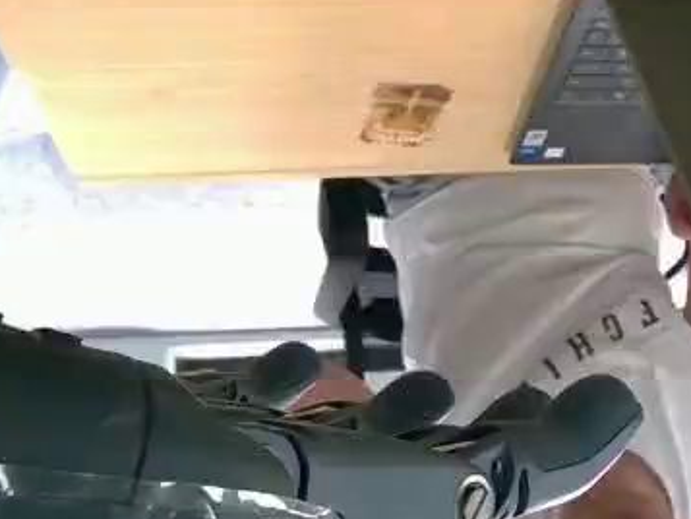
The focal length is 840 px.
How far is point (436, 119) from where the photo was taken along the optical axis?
67.8cm

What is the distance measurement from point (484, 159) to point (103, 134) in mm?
329

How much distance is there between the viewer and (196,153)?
73.7 centimetres

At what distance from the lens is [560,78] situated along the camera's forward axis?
0.60 meters

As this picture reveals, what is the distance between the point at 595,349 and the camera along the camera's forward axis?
91.4 centimetres

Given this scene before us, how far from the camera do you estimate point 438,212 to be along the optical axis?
3.382 ft

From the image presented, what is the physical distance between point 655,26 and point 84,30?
1.193ft

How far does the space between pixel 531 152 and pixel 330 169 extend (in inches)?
7.29

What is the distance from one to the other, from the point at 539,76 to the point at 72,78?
343mm

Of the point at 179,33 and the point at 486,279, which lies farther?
the point at 486,279

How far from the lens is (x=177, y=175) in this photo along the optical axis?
0.78 meters

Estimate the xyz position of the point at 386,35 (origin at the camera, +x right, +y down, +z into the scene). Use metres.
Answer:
(0.028, -0.154, 0.565)

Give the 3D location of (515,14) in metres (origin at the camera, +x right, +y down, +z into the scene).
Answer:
(0.114, -0.165, 0.545)

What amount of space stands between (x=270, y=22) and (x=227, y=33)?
31mm

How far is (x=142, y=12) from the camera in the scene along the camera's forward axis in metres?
0.54

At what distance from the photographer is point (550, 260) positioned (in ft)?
3.16

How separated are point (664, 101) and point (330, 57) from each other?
25.5cm

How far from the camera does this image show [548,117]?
0.65 metres

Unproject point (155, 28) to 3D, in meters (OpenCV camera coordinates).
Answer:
(-0.125, -0.154, 0.555)
